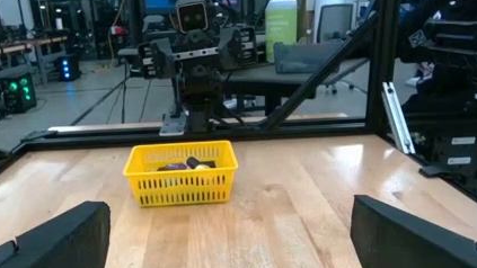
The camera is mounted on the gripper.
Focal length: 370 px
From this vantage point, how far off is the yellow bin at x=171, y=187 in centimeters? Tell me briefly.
48.8 cm.

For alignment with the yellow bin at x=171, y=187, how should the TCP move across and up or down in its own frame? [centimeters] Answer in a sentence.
It's 4.3 cm to the left and 16.5 cm down.

